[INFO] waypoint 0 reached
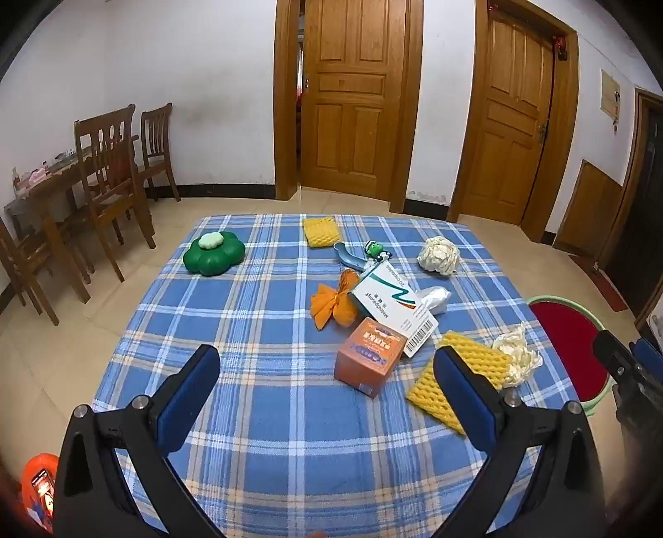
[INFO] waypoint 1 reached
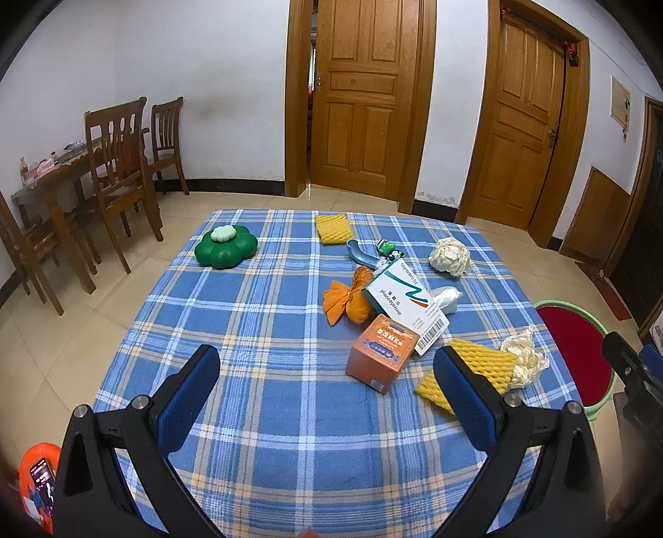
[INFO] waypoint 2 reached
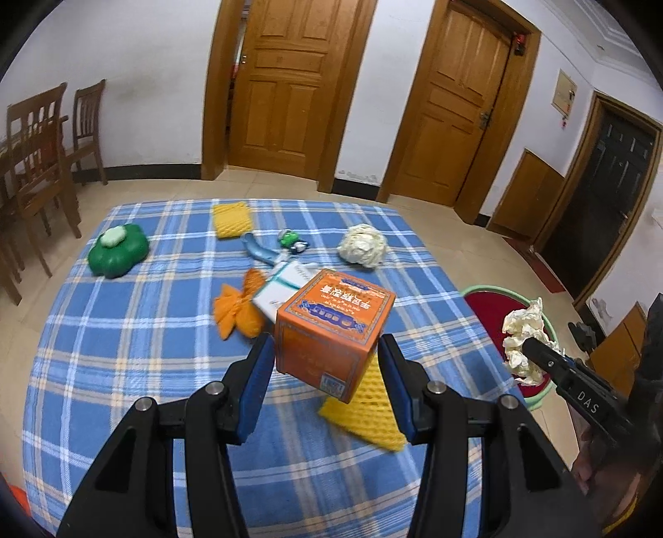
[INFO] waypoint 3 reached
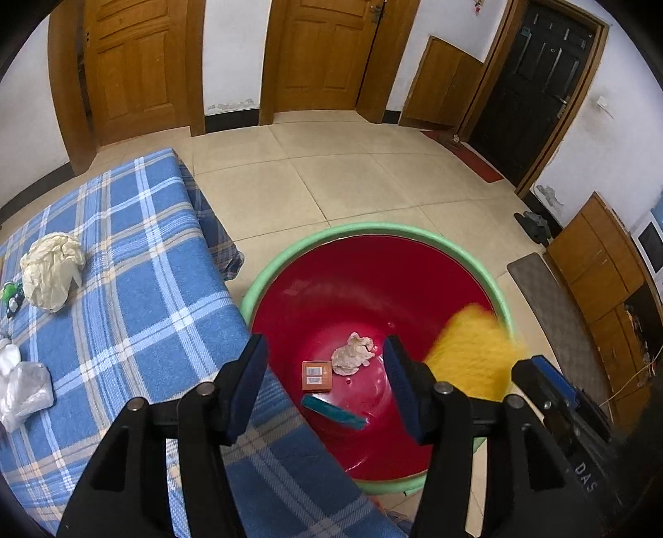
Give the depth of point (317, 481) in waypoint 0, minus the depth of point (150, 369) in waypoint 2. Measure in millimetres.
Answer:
-28 mm
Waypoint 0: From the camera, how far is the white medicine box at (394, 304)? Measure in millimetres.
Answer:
233 mm
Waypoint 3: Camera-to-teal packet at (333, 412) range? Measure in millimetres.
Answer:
321 mm
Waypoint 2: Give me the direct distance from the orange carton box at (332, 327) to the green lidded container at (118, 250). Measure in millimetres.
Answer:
293 mm
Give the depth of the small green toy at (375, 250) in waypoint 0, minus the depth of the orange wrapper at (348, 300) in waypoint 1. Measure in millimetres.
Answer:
104 mm
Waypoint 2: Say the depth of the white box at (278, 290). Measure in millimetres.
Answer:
193 mm
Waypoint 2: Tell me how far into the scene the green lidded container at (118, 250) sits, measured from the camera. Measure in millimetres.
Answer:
233 mm
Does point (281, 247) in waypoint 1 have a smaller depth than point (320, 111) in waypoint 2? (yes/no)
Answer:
yes
